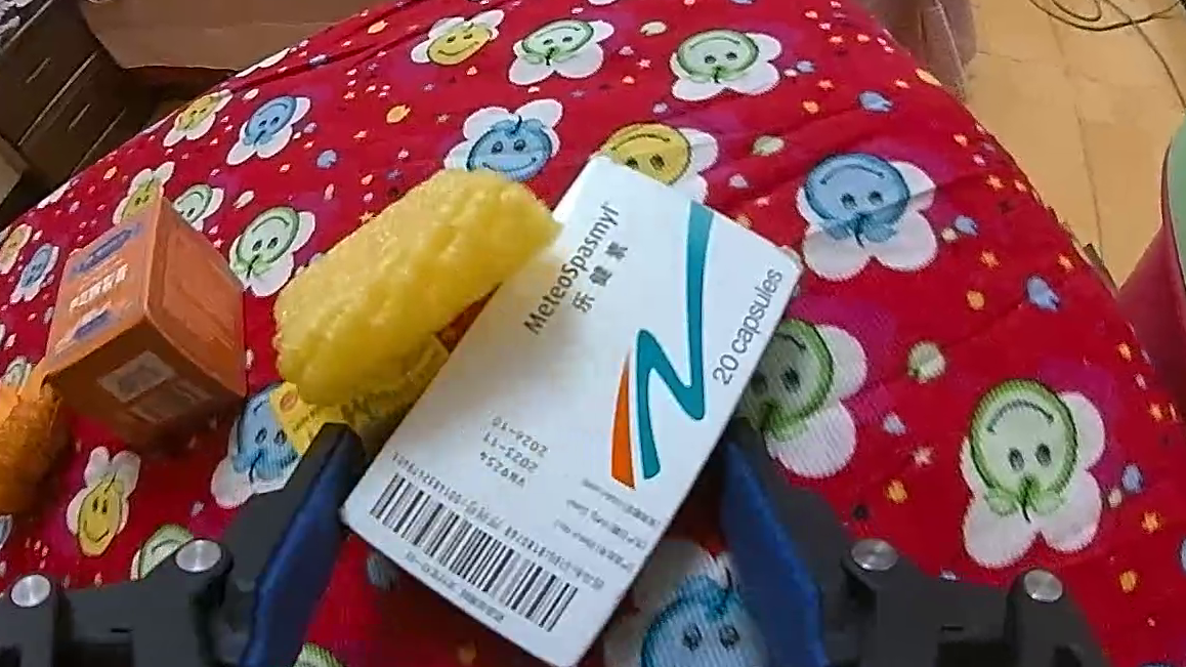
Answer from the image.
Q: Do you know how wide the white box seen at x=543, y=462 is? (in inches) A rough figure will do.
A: 2 in.
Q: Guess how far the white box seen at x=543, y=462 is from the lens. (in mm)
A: 102 mm.
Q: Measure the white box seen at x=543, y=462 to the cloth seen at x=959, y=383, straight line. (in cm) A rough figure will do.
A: 9 cm.
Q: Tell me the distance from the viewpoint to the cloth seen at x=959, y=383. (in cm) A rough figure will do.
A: 11 cm.
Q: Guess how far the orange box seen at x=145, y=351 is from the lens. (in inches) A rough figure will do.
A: 5 in.
